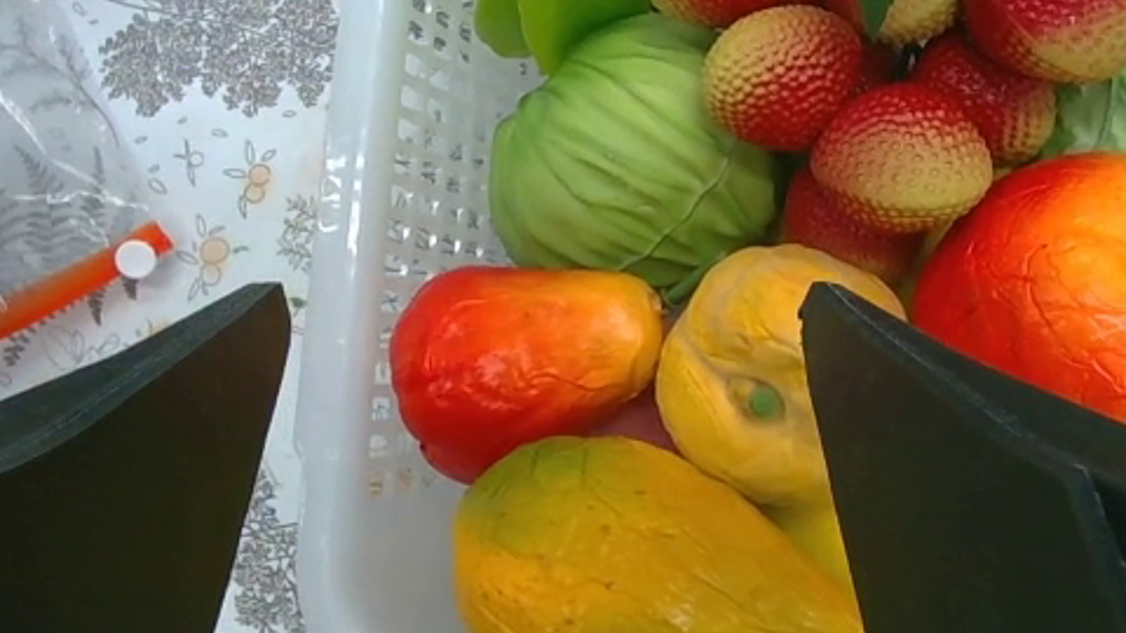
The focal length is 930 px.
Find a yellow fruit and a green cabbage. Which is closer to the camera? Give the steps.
Yellow fruit: pixel (634, 599), depth ≈ 18.2 cm
Green cabbage: pixel (613, 167), depth ≈ 25.0 cm
Depths: 18.2 < 25.0
Answer: yellow fruit
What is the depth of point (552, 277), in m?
0.25
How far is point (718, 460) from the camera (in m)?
0.21
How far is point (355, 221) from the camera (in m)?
0.27
